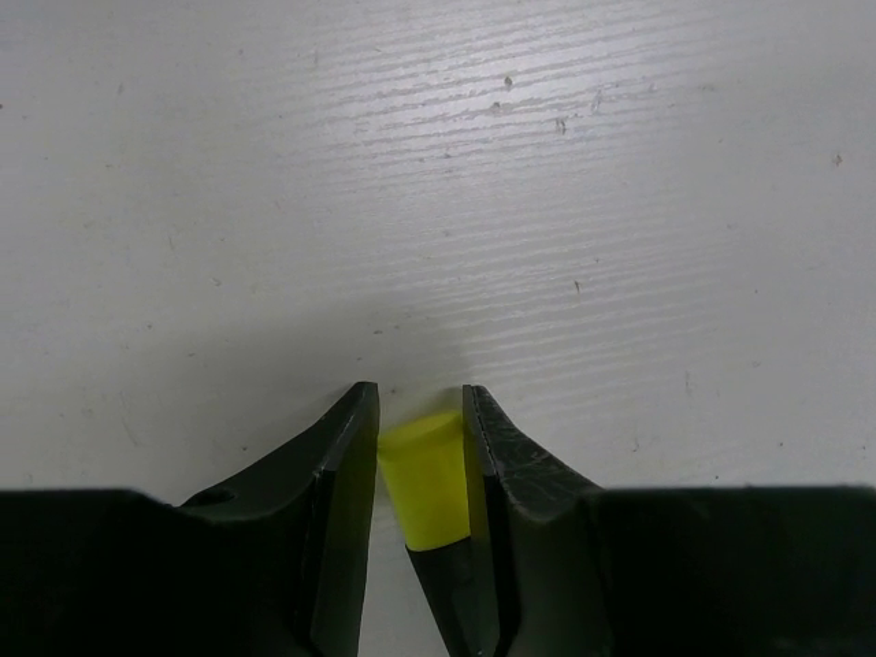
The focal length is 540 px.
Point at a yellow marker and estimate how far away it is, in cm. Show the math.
Location: (420, 459)
Edges: (418, 420), (427, 549)
Apparent span = sqrt((427 - 418)^2 + (549 - 420)^2) = 129 px
Physical span: about 3.6 cm
Distance = focal length * physical span / apparent span = 540 * 3.6 / 129 = 15.1 cm
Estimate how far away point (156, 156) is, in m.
0.14
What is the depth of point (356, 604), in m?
0.10
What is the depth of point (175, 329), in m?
0.14
